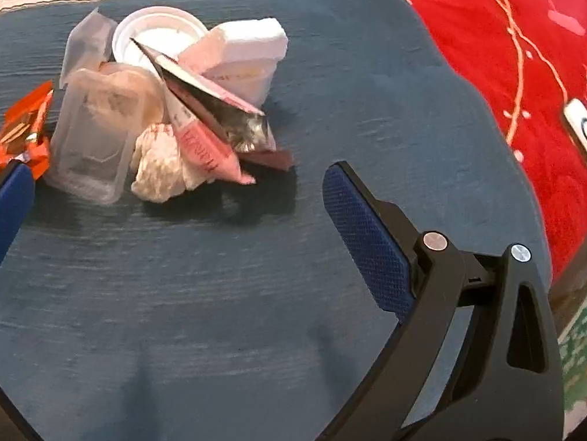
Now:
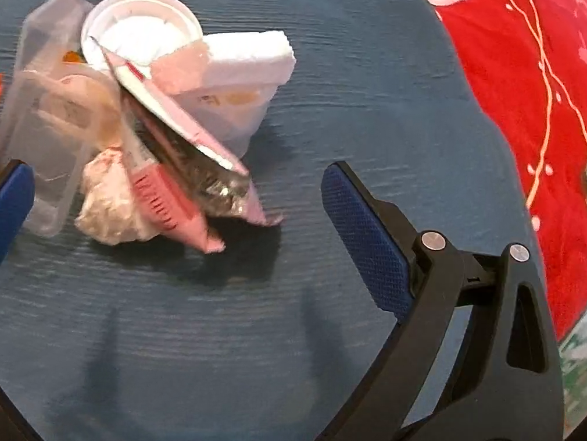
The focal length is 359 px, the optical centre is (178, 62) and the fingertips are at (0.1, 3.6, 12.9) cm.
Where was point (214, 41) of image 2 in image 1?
[226, 26]
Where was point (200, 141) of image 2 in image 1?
[228, 98]
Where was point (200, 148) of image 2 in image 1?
[230, 102]
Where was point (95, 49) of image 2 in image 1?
[133, 48]
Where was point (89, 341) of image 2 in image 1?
[150, 290]
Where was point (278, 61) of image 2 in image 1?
[275, 40]
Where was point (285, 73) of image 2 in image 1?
[281, 49]
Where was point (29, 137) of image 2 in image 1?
[83, 127]
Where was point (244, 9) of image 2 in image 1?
[242, 14]
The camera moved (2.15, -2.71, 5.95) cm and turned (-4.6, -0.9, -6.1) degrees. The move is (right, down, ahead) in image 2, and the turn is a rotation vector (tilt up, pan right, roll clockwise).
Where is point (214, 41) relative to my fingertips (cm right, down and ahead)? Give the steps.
Same point in image 1: (226, 26)
Lens distortion: small
Corrected for the turn = (226, 26) rotated by (4.6, 0.9, 6.1) degrees = (237, 2)
Parallax in y = 2 − 41 = -39 px
Pixels from centre = 2 − 62 = -60 px
Depth = (focal length × move down − pixels from centre × move ahead) ÷ parallax = (359 × (-2.71) − (-60) × 5.95) ÷ (-39) = (-972.89 − (-357)) ÷ (-39) = -615.89 ÷ (-39) = 15.8 cm
Right of the camera = (x − centre x) × depth ÷ focal length = (214 − 178) × 15.8 ÷ 359 = 1.6 cm
Down from the camera = (y − centre y) × depth ÷ focal length = (41 − 62) × 15.8 ÷ 359 = -0.9 cm
From the fingertips = (right, down, depth) − fingertips = (1.6, -0.9, 15.8) − (0.1, 3.6, 12.9) = (1.5, -4.5, 2.9) cm
Between the fingers? no
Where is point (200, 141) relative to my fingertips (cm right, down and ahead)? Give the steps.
Same point in image 1: (228, 98)
Lens distortion: small
Corrected for the turn = (228, 98) rotated by (4.6, 0.9, 6.1) degrees = (231, 75)
Parallax in y = 75 − 141 = -66 px
Pixels from centre = 75 − 62 = 13 px
Depth = (focal length × move down − pixels from centre × move ahead) ÷ parallax = (359 × (-2.71) − 13 × 5.95) ÷ (-66) = (-972.89 − 77.35) ÷ (-66) = -1050.24 ÷ (-66) = 15.9 cm
Right of the camera = (x − centre x) × depth ÷ focal length = (200 − 178) × 15.9 ÷ 359 = 1.0 cm
Down from the camera = (y − centre y) × depth ÷ focal length = (141 − 62) × 15.9 ÷ 359 = 3.5 cm
From the fingertips = (right, down, depth) − fingertips = (1.0, 3.5, 15.9) − (0.1, 3.6, 12.9) = (0.9, -0.1, 3.0) cm
Between the fingers? no
